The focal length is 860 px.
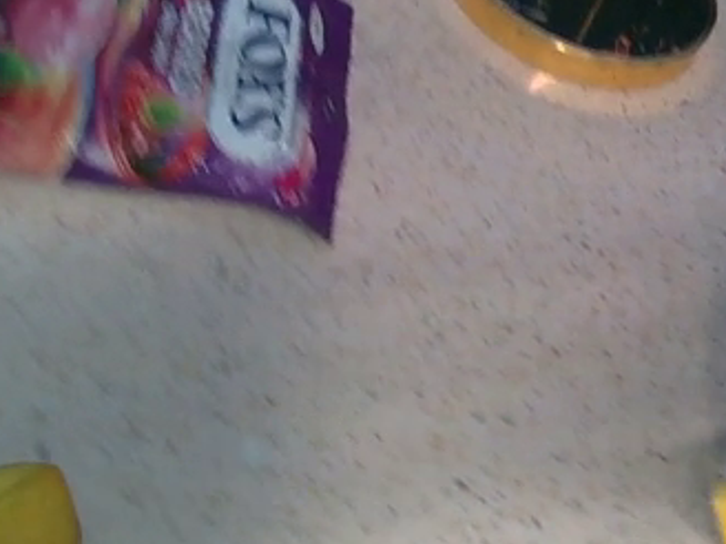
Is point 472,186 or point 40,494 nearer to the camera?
point 40,494

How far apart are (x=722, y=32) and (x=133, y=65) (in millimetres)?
328

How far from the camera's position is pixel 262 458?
0.301m

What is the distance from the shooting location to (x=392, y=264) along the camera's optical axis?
348mm

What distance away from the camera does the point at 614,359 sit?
0.344 meters

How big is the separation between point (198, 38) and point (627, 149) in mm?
204

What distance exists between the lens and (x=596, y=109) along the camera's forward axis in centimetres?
41.5

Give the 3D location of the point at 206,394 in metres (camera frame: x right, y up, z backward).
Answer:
(-0.052, -0.041, -0.309)

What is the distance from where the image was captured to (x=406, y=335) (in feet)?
1.094

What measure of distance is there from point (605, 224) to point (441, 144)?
0.270 feet

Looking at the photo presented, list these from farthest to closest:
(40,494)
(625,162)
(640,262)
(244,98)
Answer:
(625,162), (640,262), (244,98), (40,494)

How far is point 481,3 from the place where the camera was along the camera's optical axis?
1.372 feet

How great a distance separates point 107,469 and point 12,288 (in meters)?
0.074

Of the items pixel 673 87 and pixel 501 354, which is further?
pixel 673 87

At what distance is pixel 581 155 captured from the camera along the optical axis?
0.397m

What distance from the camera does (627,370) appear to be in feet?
1.123

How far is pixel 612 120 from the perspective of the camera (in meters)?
0.413

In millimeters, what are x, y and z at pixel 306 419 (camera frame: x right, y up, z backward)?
(-19, -51, -310)

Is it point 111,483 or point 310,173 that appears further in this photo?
point 310,173

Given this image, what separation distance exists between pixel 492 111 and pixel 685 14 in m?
0.132

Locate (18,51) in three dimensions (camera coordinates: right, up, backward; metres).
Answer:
(-0.125, 0.081, -0.328)

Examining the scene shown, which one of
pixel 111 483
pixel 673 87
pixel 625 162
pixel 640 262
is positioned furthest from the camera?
pixel 673 87

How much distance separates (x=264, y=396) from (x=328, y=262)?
0.199ft
